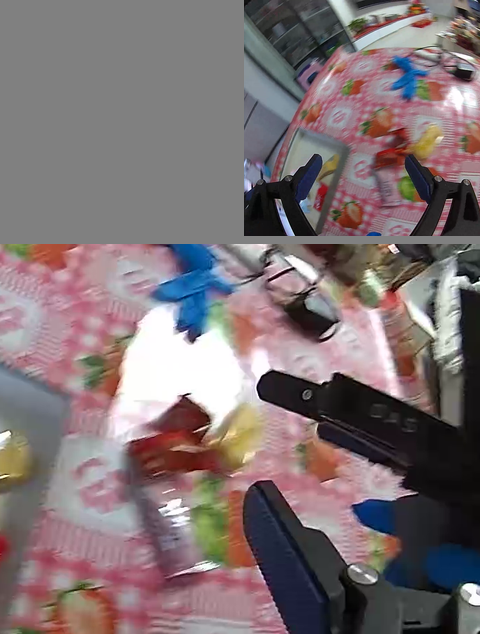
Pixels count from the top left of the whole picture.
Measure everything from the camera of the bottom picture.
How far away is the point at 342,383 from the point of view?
178 mm

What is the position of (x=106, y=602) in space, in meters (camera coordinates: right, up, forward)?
(-0.089, -0.122, 0.288)

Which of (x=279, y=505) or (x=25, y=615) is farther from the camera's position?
(x=25, y=615)

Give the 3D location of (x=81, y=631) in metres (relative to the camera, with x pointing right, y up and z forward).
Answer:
(-0.100, -0.139, 0.266)

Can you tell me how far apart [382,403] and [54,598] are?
23.8 cm

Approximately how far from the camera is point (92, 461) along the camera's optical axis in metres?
0.324

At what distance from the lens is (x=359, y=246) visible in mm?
1292

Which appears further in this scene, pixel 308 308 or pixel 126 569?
pixel 308 308

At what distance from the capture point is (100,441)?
1.103 feet

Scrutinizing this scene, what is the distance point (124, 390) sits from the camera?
37.2cm

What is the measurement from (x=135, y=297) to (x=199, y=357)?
0.311 ft

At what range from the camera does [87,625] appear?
0.271 meters

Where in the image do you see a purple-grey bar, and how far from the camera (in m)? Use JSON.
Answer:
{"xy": [177, 539], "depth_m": 0.330}

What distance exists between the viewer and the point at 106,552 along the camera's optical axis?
30.2 cm

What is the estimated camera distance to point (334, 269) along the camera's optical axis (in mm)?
1330

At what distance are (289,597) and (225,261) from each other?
561 mm

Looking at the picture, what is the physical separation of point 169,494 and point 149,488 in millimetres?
18

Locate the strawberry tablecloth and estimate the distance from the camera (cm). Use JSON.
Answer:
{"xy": [5, 311], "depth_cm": 32.5}
